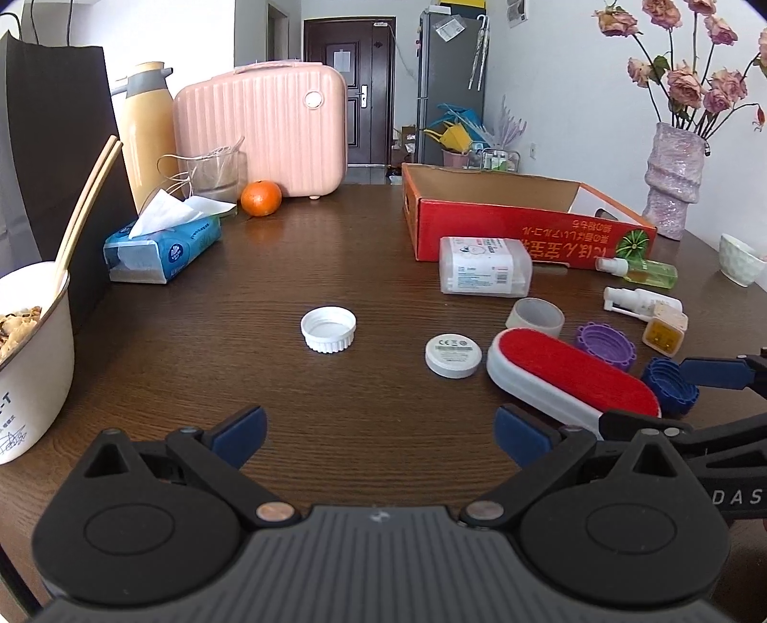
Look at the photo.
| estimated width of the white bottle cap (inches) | 1.6 |
